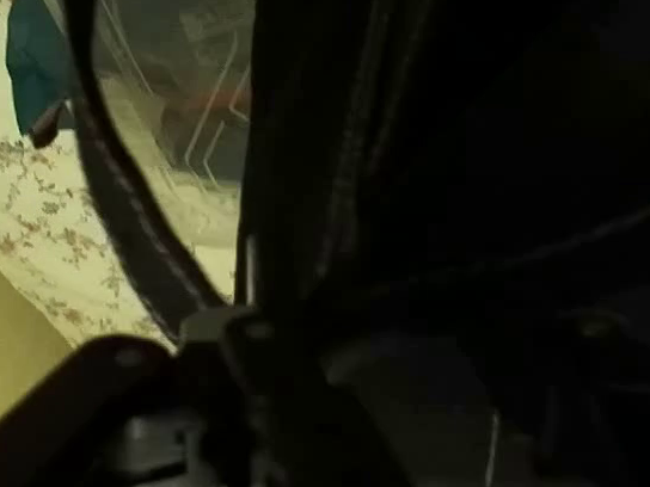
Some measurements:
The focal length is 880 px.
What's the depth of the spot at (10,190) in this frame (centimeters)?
102.4 cm
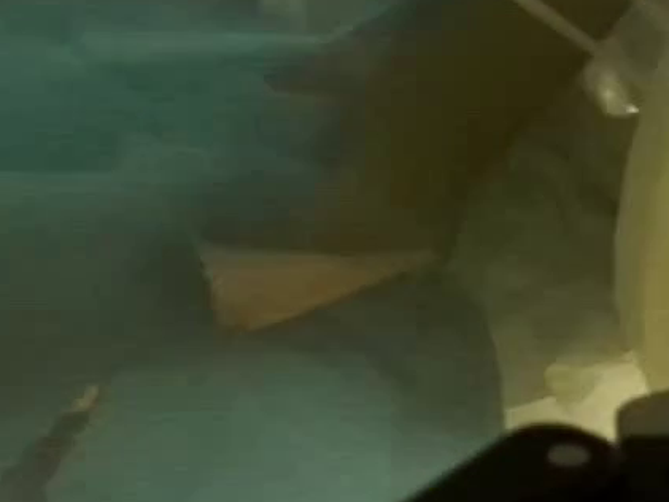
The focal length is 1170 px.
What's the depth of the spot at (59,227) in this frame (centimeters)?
17.8 cm
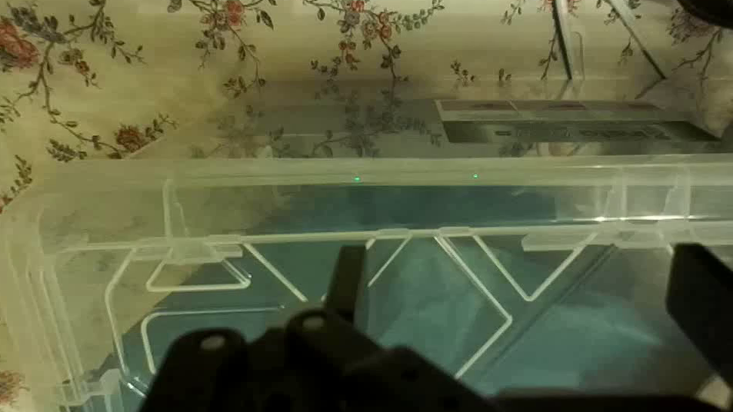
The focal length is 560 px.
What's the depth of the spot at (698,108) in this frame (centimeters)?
46.5 cm
